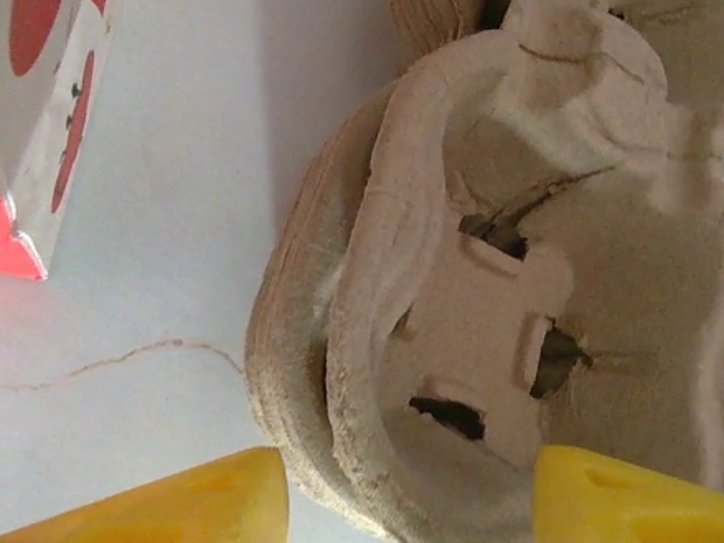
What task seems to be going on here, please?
Possibly reaching for a molded carrier
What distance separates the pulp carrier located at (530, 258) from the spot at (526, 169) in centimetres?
Best guess: 3.0 cm.
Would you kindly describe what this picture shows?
Two yellow gripper fingers are near what look like stacked, brownish molded drink carriers on a pale surface, with part of a red and white printed box at the upper left.
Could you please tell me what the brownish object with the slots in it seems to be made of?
Molded paper pulp
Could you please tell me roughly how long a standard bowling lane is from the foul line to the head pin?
It is about 18.3 metres, or 60 feet, long.
